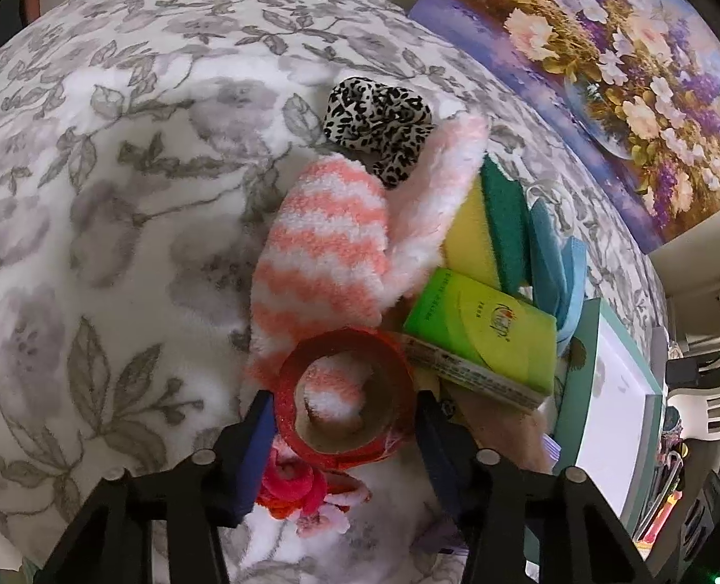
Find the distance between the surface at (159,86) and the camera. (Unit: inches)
approximately 6.0in

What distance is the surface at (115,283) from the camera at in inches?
approximately 4.6in

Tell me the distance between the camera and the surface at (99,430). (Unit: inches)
approximately 3.8in

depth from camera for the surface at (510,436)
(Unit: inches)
approximately 4.0in

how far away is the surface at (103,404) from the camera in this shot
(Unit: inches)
approximately 4.0in

